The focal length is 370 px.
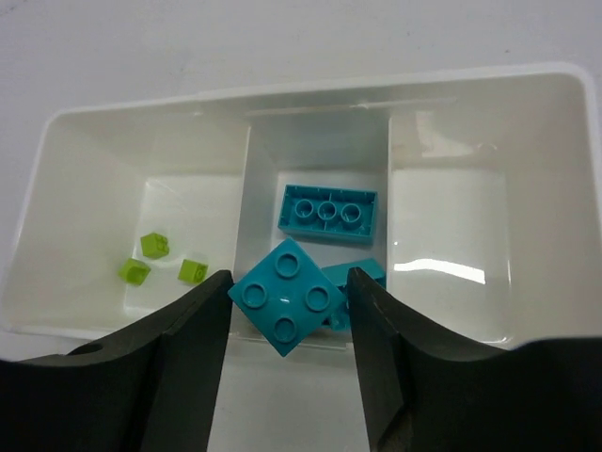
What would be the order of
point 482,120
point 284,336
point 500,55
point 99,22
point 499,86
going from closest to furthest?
point 284,336
point 499,86
point 482,120
point 500,55
point 99,22

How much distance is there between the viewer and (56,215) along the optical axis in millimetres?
245

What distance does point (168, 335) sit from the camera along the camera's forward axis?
0.08 metres

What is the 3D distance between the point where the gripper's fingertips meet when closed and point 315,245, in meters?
0.12

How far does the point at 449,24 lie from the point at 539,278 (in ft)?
0.70

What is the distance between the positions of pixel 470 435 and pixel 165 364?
6.0cm

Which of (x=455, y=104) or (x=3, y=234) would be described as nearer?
(x=455, y=104)

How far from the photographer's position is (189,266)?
27.3 cm

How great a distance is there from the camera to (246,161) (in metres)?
0.23

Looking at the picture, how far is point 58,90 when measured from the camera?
1.259 ft

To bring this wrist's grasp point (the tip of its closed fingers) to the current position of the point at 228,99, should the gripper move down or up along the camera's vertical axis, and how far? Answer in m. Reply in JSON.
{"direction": "up", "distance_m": 0.093}

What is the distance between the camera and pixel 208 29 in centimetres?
35.5

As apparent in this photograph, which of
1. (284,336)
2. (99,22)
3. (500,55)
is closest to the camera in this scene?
(284,336)

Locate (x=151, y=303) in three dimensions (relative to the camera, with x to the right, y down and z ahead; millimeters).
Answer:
(-118, 59, 291)

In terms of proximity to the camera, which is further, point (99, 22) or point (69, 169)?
point (99, 22)

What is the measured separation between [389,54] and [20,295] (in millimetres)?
313

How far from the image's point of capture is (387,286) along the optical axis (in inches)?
7.46

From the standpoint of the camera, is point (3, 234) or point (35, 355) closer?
point (35, 355)

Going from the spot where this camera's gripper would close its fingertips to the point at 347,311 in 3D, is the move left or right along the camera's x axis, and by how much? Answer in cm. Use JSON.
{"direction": "right", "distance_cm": 2.9}

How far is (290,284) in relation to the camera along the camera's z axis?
0.14m

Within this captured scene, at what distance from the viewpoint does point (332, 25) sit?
0.32m

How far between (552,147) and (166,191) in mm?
275

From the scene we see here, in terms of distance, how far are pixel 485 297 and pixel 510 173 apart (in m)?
0.08

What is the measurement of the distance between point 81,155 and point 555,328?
30.9cm

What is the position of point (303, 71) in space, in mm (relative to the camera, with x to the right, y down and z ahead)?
(0, -134, 316)

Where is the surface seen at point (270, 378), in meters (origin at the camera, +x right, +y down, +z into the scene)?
(-0.022, 0.103, 0.256)

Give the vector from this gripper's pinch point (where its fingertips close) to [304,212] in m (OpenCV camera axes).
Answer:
(0.006, -0.031, 0.110)
